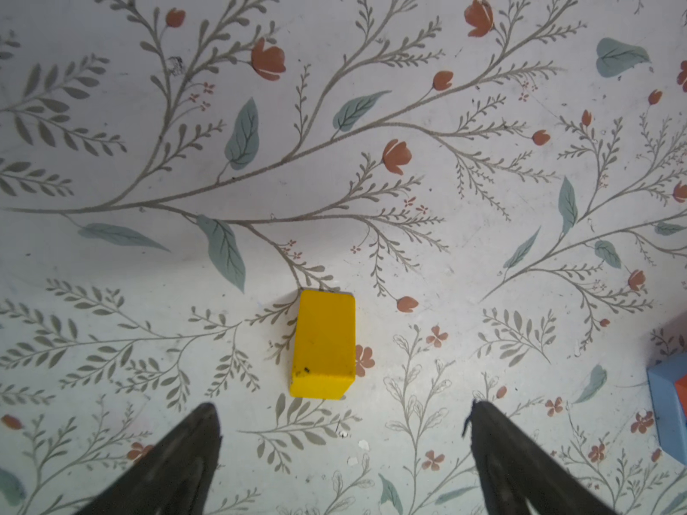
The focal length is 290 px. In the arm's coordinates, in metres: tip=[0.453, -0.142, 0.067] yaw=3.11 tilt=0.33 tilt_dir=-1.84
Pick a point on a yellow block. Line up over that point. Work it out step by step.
Yellow block: at (323, 374)
Where the gripper would land: (339, 361)
Error right in the picture ≈ -0.008 m
Error up in the picture ≈ -0.004 m
Picture right, in the arm's axes = (cos(yaw), sin(yaw)) = (cos(3.11), sin(3.11)) = (-1.000, 0.032)
Picture up, in the arm's axes = (-sin(yaw), cos(yaw)) = (-0.032, -1.000)
Move = error right × picture right + error up × picture up = -0.008 × (-1.000, 0.032) + (-0.004) × (-0.032, -1.000) = (0.008, 0.004) m
New position = tip + move = (0.453, -0.142) + (0.008, 0.004) = (0.461, -0.138) m
Length of the move = √(0.008² + 0.004²) = 0.009 m
Lined up before moving (within 0.02 m)? 0.009 < 0.02, so yes
